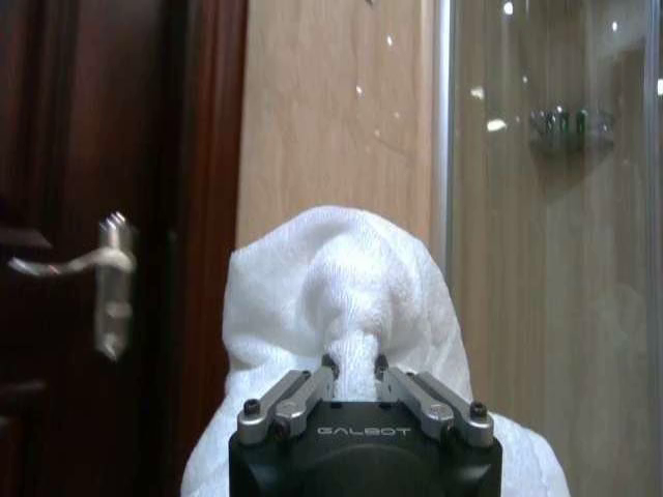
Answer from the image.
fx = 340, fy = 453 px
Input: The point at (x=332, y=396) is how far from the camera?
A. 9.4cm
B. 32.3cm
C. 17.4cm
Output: C.
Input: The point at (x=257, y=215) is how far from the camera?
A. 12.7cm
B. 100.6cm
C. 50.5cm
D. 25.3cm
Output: C.
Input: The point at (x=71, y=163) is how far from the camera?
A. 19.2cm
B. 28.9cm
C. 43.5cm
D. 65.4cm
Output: C.
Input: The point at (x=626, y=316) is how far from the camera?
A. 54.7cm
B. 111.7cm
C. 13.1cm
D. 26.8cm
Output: A.
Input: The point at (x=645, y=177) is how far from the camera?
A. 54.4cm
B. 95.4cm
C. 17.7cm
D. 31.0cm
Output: A.
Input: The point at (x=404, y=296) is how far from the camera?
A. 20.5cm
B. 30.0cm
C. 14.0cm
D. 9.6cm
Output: A.
